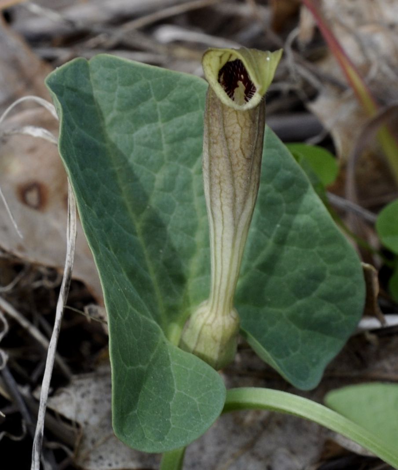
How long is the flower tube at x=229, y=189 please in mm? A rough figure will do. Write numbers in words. Thirty-four millimetres.
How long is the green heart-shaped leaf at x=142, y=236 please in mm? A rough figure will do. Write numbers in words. Forty-eight millimetres.
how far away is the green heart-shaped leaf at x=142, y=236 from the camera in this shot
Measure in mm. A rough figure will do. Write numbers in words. One hundred nineteen millimetres.
